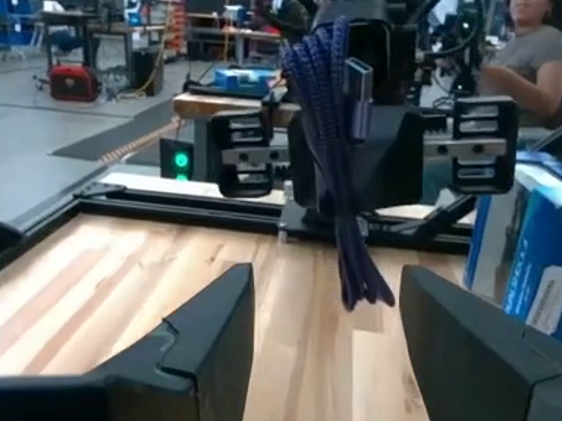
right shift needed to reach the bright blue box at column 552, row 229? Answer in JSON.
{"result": true}
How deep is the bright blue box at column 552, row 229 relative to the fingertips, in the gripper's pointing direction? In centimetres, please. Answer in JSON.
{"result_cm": 26.2}
